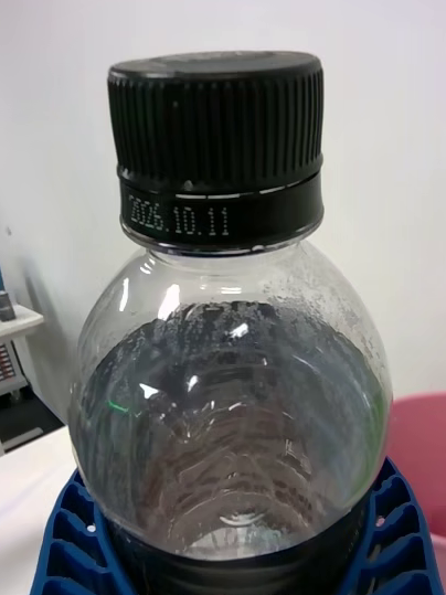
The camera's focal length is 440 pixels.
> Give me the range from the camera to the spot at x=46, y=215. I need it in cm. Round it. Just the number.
154
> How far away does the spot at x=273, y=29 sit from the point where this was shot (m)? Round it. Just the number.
0.56
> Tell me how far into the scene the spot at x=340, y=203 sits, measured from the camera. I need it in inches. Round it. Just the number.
22
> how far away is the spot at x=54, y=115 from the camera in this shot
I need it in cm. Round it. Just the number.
121
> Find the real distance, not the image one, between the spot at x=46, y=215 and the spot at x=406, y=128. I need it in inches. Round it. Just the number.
54
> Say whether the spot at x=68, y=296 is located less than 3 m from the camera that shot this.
Yes.
